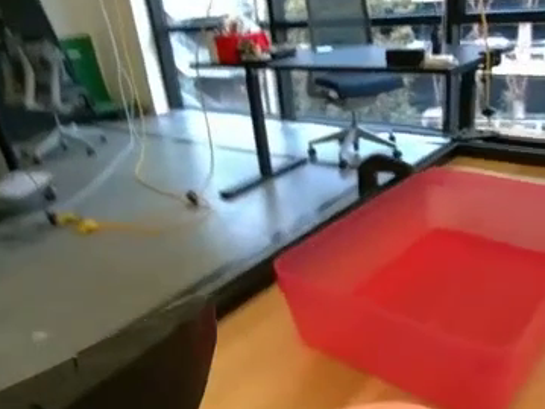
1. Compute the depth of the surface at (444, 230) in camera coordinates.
About 0.49 m
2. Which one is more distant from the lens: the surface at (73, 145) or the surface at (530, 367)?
The surface at (73, 145)
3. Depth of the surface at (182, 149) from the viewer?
About 3.38 m
